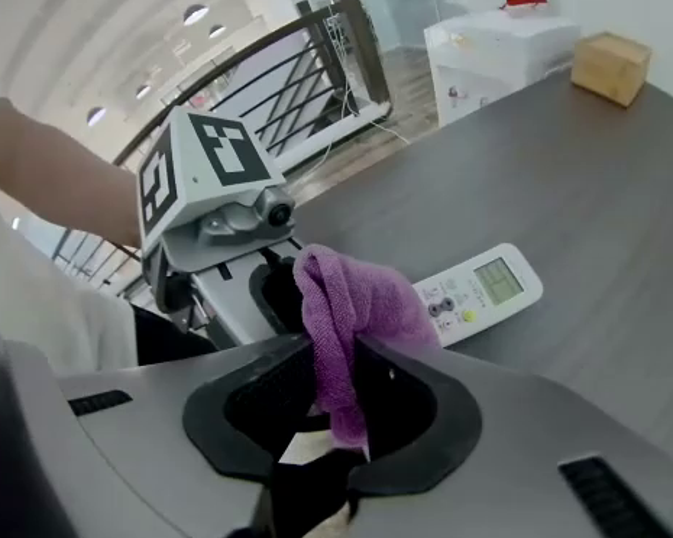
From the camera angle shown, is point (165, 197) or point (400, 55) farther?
point (400, 55)

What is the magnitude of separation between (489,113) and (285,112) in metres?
2.353

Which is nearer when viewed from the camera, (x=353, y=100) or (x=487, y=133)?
(x=487, y=133)

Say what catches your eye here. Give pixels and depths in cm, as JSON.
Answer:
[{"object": "purple cloth", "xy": [348, 310], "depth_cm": 10.7}, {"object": "remote", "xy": [485, 289], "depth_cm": 14.3}]

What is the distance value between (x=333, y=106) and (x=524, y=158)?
2.236 metres

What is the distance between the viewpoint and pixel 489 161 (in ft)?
0.656

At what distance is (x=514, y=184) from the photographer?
0.177 metres

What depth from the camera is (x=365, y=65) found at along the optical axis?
132.6cm

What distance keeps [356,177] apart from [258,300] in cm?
21.8

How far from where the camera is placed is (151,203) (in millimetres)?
101

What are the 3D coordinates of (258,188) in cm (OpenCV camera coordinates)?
(-5.1, -5.1, 13.0)

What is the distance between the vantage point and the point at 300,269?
0.112m

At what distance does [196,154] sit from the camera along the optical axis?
95 mm

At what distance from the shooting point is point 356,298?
0.110 metres

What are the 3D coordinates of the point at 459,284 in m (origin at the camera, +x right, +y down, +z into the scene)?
(0.089, 0.013, 0.149)

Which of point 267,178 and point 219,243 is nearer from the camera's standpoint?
point 219,243

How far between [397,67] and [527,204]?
12.004ft

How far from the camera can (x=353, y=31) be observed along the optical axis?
1.071 m
